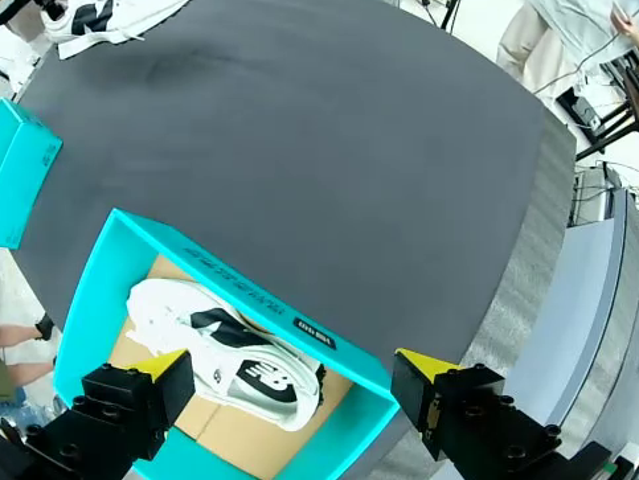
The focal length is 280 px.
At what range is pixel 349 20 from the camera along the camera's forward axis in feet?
1.47

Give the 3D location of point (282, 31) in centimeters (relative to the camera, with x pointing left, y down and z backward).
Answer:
(6.3, -41.9, -44.1)

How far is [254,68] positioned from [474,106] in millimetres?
412

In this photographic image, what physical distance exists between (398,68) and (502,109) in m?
0.23

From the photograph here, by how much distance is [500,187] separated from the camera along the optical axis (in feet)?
1.33

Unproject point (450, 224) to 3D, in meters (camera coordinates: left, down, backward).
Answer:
(-0.202, -0.025, -0.397)

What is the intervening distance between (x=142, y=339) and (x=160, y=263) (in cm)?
14.1

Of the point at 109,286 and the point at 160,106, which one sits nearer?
the point at 109,286

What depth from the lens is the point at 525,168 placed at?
0.41 meters

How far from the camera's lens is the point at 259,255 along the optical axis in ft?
1.27

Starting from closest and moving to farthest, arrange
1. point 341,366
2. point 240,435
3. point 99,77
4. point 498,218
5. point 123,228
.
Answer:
1. point 341,366
2. point 123,228
3. point 240,435
4. point 498,218
5. point 99,77

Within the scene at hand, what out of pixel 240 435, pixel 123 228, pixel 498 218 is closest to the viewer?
pixel 123 228

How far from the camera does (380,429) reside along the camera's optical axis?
8.97 inches

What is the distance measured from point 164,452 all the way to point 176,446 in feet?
0.11

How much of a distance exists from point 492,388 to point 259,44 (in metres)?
0.59

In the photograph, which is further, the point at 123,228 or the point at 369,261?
the point at 369,261

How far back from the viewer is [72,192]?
0.40 metres

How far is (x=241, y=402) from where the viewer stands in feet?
0.90

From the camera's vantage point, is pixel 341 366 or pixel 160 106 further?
pixel 160 106

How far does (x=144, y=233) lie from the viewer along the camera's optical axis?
9.85 inches

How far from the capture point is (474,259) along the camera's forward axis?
0.39 metres

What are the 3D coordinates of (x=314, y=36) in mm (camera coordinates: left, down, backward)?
(0, -397, -439)

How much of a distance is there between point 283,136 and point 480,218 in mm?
339
